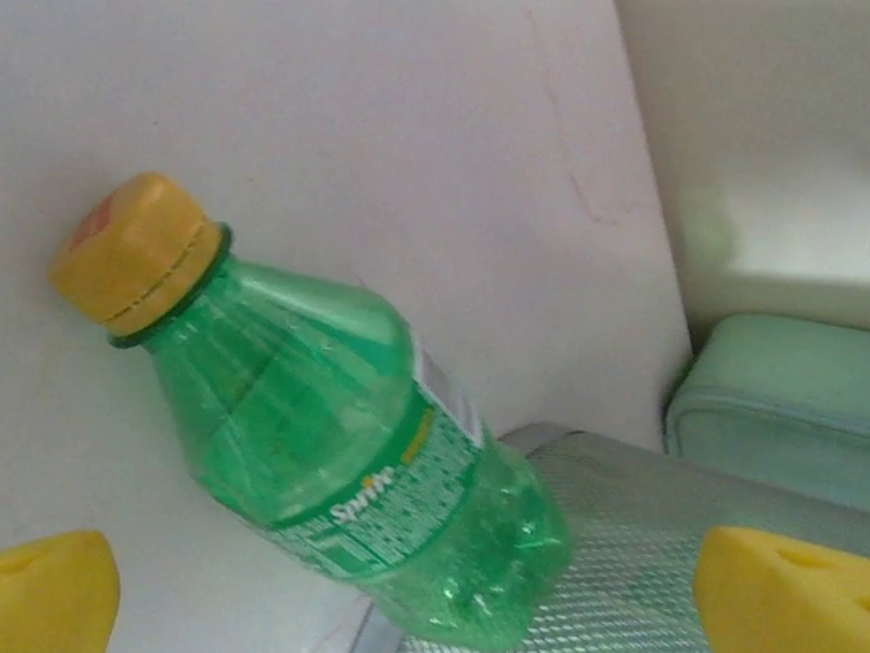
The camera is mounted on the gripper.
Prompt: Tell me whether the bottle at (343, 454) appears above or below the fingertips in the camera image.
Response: above

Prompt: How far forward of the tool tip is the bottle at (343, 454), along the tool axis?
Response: 0.033 m

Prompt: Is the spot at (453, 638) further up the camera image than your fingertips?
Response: no

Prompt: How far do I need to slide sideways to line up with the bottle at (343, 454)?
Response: 0.011 m left

